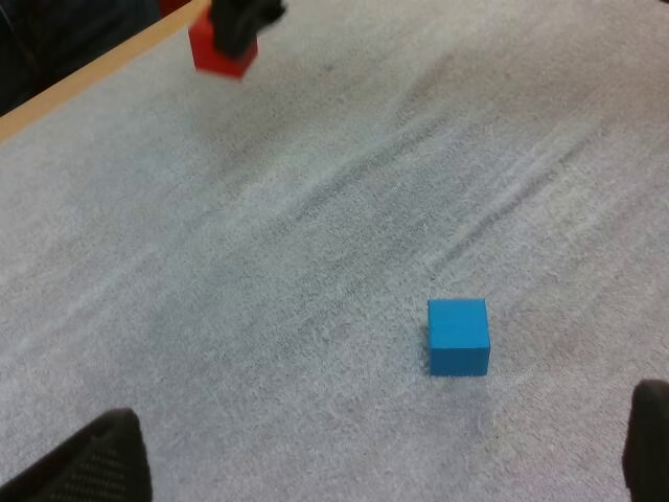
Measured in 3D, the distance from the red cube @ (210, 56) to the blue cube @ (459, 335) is 11.4 inches.
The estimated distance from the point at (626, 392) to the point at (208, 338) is 11.3 inches.
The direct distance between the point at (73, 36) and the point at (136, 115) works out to 10.0 inches.
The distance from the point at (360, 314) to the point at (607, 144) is 9.6 inches.
